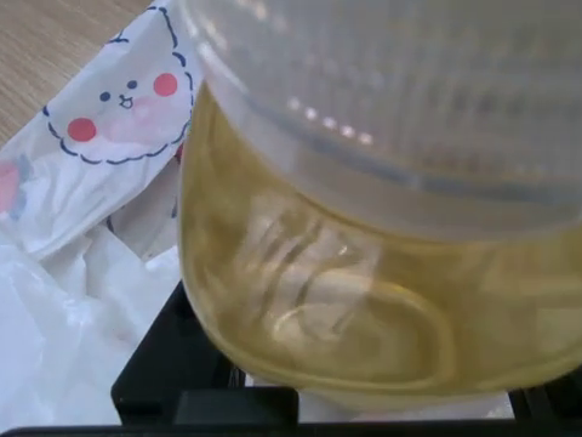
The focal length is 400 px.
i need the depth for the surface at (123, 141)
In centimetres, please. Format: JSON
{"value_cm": 18.3}
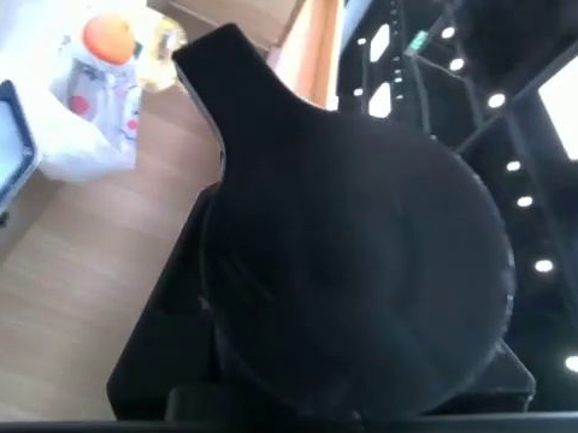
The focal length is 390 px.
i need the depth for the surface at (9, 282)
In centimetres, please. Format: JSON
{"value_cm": 50.0}
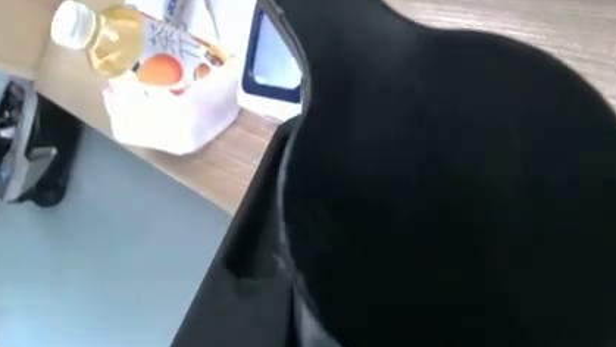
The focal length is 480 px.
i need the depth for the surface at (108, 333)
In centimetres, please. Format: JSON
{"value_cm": 182.8}
